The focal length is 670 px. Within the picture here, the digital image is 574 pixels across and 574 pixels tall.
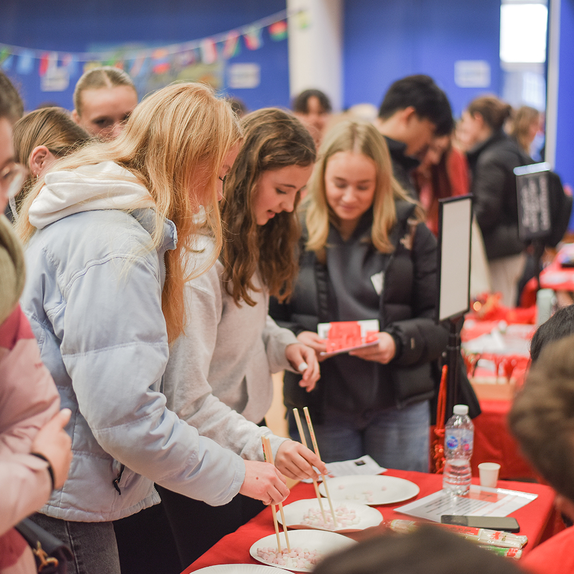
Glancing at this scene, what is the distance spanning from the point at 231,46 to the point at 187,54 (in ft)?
2.00

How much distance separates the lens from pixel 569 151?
359 inches

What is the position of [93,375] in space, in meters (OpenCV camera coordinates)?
(-0.34, 0.16, 1.17)

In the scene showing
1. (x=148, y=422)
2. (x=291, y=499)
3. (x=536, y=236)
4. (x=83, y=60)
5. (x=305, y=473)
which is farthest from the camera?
(x=83, y=60)

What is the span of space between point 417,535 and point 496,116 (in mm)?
5129

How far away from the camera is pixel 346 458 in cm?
228

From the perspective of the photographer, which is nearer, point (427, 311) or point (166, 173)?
point (166, 173)

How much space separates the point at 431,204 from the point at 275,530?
2846 mm

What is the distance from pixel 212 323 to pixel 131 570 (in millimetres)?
627

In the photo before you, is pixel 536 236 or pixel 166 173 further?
pixel 536 236

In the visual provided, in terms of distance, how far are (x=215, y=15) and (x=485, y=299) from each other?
259 inches

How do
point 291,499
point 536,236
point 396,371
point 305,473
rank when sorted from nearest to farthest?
point 305,473, point 291,499, point 396,371, point 536,236

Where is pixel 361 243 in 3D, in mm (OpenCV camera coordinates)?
(266, -157, 2379)

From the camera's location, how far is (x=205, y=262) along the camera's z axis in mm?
1532

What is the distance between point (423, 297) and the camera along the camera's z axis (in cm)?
240

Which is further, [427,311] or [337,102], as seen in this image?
[337,102]

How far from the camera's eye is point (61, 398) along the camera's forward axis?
1262 mm

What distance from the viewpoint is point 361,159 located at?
7.66ft

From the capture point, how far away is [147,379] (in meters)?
1.19

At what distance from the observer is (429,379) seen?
7.79ft

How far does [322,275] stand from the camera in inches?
92.5

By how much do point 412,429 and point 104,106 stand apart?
1.77 meters

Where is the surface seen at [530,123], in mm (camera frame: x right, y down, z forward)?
(2297, -1543, 6293)
